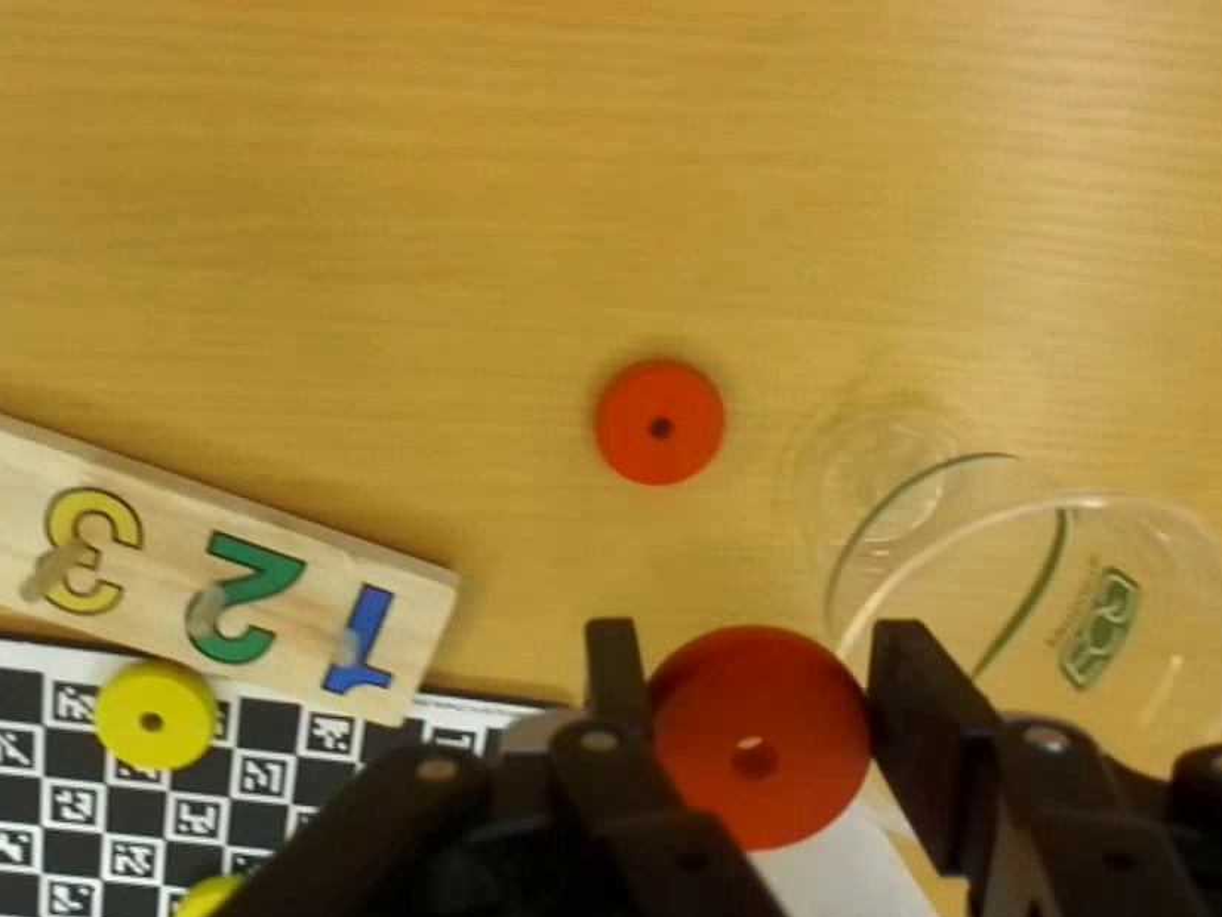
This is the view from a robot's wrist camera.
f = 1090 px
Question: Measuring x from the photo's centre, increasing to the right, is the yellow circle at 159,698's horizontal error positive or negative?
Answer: negative

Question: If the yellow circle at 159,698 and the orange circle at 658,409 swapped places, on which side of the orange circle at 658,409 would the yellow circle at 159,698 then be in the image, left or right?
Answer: right

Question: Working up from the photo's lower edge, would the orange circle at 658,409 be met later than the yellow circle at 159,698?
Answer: yes

